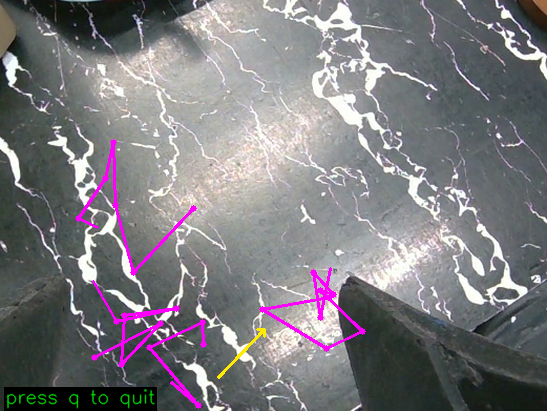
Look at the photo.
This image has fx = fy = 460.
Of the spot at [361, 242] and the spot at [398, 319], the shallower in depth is the spot at [398, 319].
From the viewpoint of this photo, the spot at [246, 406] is 309 millimetres away.
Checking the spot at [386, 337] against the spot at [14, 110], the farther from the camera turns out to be the spot at [14, 110].
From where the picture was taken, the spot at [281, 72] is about 343 millimetres away.
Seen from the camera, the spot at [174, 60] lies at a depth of 334 millimetres.
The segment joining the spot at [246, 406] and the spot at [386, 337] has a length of 229 millimetres.
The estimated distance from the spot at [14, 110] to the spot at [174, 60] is 123 millimetres.
